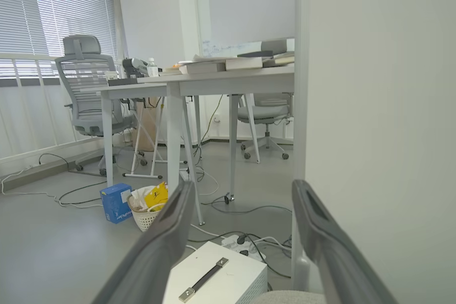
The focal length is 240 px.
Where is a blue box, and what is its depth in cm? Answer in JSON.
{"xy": [115, 194], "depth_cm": 139.9}
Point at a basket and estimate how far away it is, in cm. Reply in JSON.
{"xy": [144, 216], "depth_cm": 126.3}
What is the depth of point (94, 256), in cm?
115.1
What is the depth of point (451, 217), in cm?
47.6
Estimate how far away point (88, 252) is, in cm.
118.4
